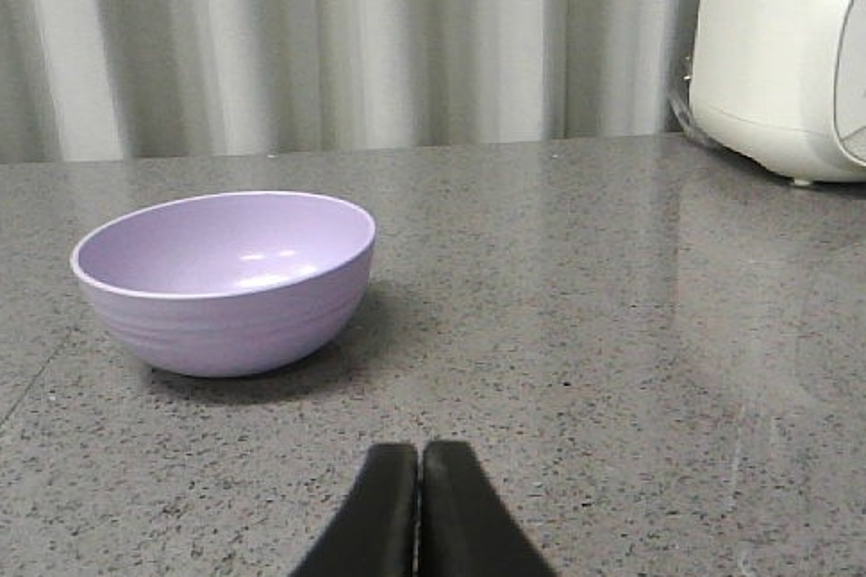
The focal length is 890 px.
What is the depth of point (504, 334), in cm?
42.6
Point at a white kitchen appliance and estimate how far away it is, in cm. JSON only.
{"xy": [841, 65], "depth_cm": 54.2}
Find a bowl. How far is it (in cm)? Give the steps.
Location: (218, 306)
Edge pixels: (81, 284), (366, 284)
Span in the image = 366 - 81 = 285 px
Actual span ≈ 11.6 cm
Distance from the camera = focal length × actual span / span in the image = 890 × 11.6 / 285 = 36.2 cm
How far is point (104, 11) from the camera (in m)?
0.719
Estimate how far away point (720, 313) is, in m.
0.439
